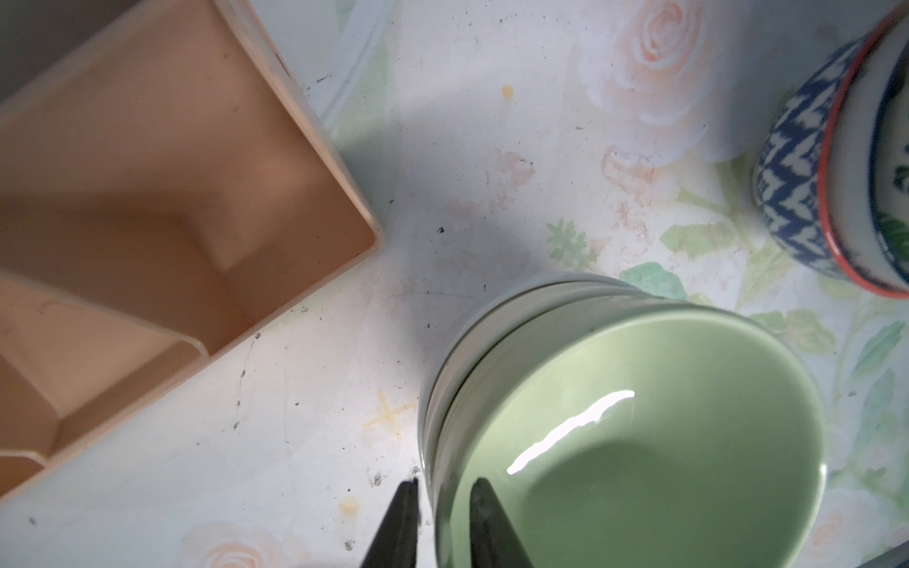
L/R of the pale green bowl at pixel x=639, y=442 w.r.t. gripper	Right.
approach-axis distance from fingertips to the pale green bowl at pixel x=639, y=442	0.03m.
